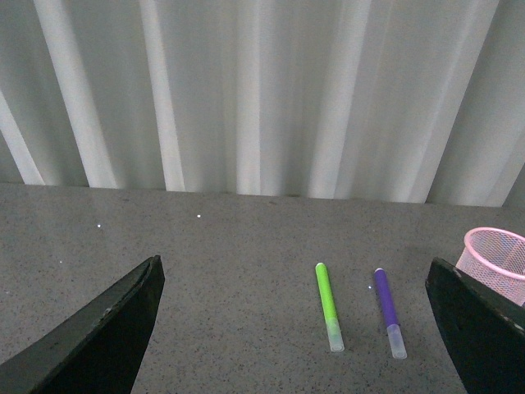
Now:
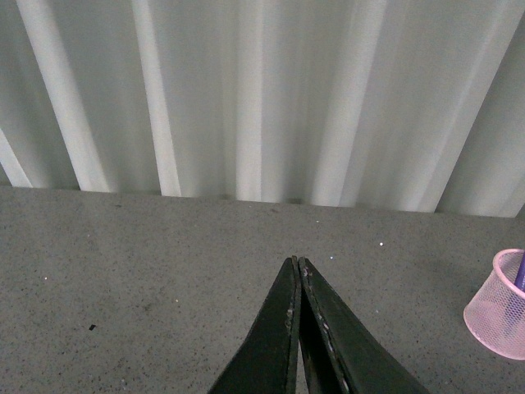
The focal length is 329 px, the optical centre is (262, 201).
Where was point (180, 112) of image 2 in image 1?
[185, 110]
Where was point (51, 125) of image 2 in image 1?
[63, 125]
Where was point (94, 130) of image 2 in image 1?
[104, 128]
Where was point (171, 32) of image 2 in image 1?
[177, 36]
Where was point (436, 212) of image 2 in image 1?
[427, 202]
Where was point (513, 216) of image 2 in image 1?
[499, 205]
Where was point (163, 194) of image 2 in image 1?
[168, 189]
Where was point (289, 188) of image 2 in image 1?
[286, 182]
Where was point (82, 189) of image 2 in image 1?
[91, 185]
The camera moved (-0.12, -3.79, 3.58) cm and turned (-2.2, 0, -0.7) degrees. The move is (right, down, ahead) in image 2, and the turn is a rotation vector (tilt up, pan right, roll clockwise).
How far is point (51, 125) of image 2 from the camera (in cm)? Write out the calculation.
Match in image 1: (63, 125)
Lens distortion: small
With the camera's turn undone = (63, 125) rotated by (2.2, 0, 0.7) degrees = (62, 109)
Parallax in y = 109 - 125 = -16 px
Pixels from centre = 109 - 201 = -92 px
Depth = (focal length * move down - pixels from centre * move ahead) / parallax = (329 * (-3.79) - (-92) * 3.58) / (-16) = (-1246.91 - (-329.36)) / (-16) = -917.55 / (-16) = 57.3 cm
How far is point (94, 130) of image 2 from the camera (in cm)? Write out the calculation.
Match in image 1: (104, 128)
Lens distortion: small
With the camera's turn undone = (104, 128) rotated by (2.2, 0, 0.7) degrees = (103, 113)
Parallax in y = 113 - 130 = -17 px
Pixels from centre = 113 - 201 = -88 px
Depth = (focal length * move down - pixels from centre * move ahead) / parallax = (329 * (-3.79) - (-88) * 3.58) / (-17) = (-1246.91 - (-315.04)) / (-17) = -931.87 / (-17) = 54.8 cm
